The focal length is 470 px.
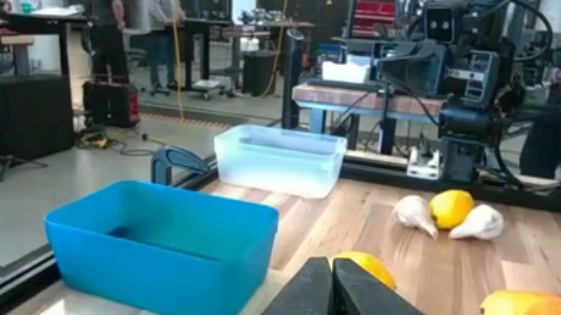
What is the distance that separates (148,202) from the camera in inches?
19.77

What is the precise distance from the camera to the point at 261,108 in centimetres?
525.1

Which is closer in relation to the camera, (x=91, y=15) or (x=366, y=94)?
(x=366, y=94)

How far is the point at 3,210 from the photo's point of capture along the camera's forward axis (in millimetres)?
2655

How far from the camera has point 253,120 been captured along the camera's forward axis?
4769 mm

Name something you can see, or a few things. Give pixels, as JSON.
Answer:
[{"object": "table", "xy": [433, 312]}]

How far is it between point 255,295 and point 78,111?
4.29 metres

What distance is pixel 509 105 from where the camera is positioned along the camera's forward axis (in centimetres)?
66.6

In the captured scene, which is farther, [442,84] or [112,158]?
[112,158]

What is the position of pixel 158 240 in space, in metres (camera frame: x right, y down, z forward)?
(-0.132, 0.092, 0.506)

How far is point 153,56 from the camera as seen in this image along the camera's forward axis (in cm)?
503.7

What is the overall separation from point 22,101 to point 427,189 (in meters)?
3.42

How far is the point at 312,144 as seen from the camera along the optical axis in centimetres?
77.8

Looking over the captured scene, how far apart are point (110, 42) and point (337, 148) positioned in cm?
417.3

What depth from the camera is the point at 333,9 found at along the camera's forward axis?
5.10 meters

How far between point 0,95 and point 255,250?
3.47 m

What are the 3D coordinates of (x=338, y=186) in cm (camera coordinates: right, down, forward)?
(9.2, 4.6, 72.7)
